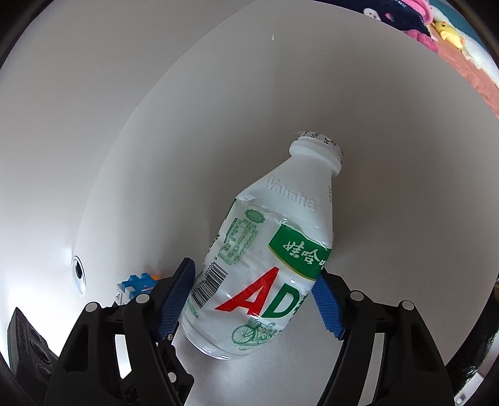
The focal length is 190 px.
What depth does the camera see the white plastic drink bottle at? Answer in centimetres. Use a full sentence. From the viewpoint of this photo, the white plastic drink bottle is 8.8 centimetres away.
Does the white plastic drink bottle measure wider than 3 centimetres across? yes
